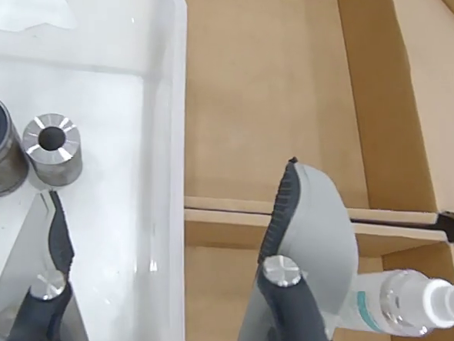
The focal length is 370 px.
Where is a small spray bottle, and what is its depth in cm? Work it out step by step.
Location: (396, 302)
Edge pixels: (411, 336), (420, 273)
Apparent size = sqrt((420 - 411)**2 + (336 - 273)**2) = 64 px
Real size ~ 3.9 cm
Depth = focal length * real size / apparent size = 370 * 3.9 / 64 = 22.5 cm
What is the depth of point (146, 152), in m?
0.315
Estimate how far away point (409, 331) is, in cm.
21.6
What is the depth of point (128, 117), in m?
0.325
